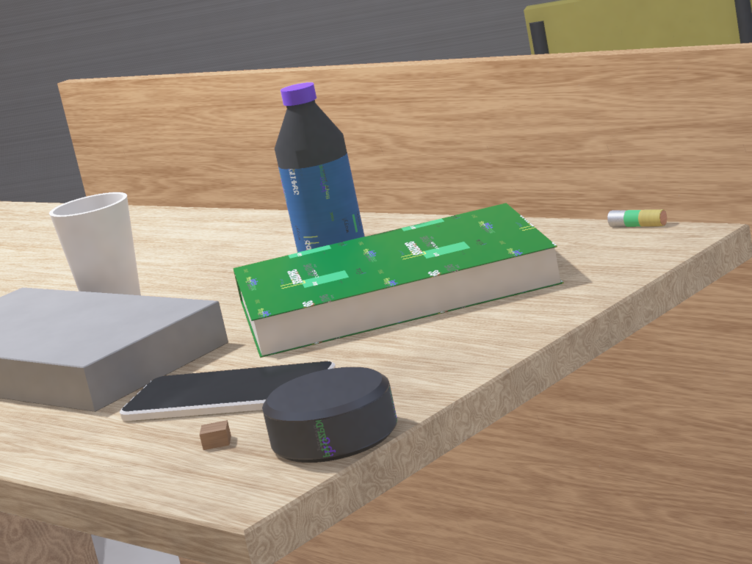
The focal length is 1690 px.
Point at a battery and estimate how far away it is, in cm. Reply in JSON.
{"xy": [637, 218], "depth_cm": 143.5}
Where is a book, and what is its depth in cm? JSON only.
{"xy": [393, 277], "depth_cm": 133.0}
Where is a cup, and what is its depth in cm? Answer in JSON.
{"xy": [98, 243], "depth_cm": 146.4}
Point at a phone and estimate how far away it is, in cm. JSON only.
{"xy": [213, 391], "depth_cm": 122.6}
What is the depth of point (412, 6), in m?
3.635
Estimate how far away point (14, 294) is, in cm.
150.1
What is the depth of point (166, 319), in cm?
132.7
